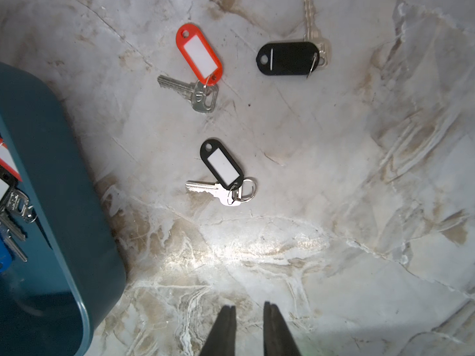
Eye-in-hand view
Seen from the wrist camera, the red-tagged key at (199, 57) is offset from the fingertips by 1.7 inches left.
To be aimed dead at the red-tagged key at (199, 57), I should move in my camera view up.
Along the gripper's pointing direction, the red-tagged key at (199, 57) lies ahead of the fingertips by 5.7 inches.
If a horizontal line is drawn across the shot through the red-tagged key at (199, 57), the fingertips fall below it.
